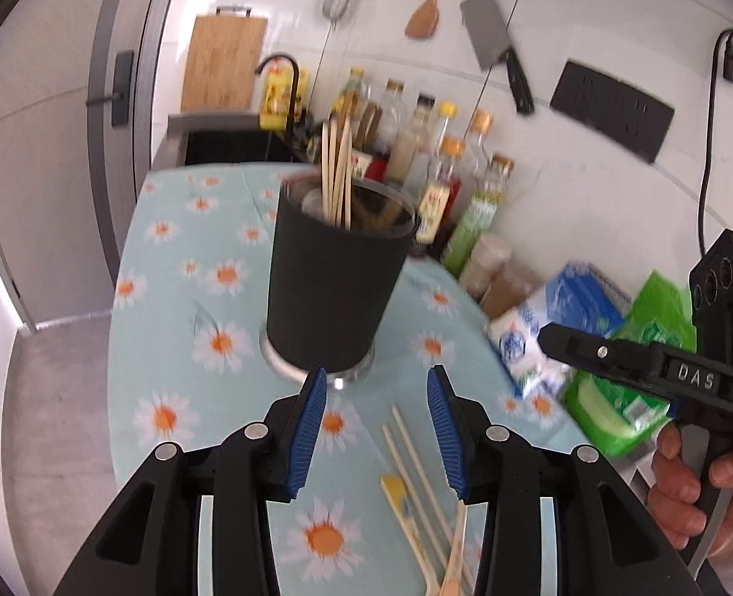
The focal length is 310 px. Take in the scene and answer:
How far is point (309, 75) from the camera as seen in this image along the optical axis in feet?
3.046

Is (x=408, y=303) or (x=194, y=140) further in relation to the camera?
(x=194, y=140)

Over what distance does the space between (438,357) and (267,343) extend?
7.47 inches

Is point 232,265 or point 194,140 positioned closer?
point 232,265

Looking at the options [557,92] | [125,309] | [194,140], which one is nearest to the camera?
[125,309]

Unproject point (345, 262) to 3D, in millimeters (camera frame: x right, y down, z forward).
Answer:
(-14, -23, 197)

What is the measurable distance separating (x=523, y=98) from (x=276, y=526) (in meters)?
0.573

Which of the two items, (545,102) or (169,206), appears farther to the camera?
(169,206)

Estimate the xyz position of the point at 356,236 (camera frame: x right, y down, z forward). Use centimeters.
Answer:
(-0.6, -3.7, 18.5)

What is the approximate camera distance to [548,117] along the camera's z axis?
1.101 feet

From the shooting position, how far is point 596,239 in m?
0.321

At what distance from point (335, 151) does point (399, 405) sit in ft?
0.784

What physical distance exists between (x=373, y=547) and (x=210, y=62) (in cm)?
122.1

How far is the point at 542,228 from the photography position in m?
0.391

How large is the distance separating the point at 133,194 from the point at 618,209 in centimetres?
140.1

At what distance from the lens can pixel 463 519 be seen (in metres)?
0.196

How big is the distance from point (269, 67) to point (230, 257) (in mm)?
881

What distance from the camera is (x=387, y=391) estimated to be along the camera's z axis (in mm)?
296

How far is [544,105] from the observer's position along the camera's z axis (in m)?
0.333

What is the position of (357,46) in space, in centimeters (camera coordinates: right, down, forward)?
(-3.7, -74.5, 69.8)

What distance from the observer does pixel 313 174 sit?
0.241 m

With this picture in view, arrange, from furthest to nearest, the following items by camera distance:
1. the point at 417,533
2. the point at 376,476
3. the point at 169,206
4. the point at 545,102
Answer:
the point at 169,206
the point at 545,102
the point at 376,476
the point at 417,533

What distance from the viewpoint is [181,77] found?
0.708 metres
